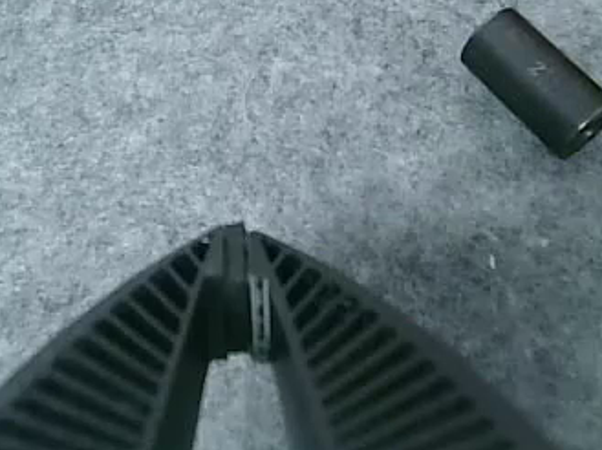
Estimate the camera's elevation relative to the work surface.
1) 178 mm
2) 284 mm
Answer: 1
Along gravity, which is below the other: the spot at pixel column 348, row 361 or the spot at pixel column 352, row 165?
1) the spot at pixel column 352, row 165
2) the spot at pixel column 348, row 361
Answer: 1
